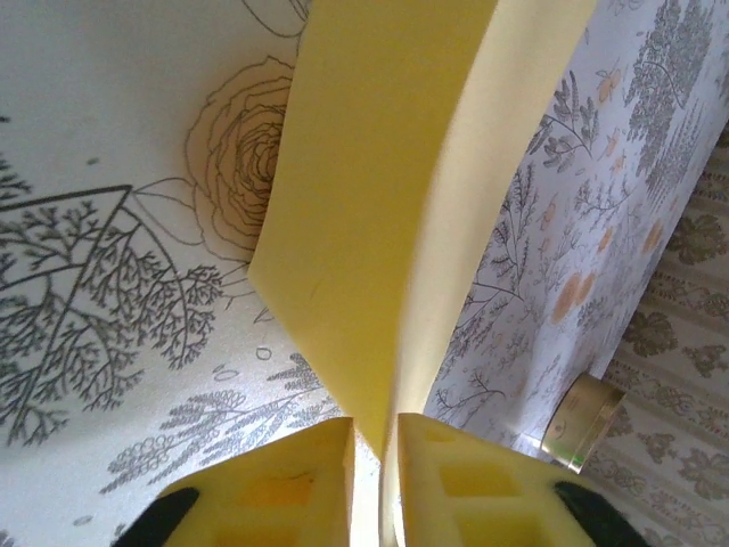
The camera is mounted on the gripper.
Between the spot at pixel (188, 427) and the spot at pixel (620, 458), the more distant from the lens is the spot at pixel (620, 458).
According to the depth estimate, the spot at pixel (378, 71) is 3.1 inches from the camera.
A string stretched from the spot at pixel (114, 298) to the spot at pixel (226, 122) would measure 1.4 inches.
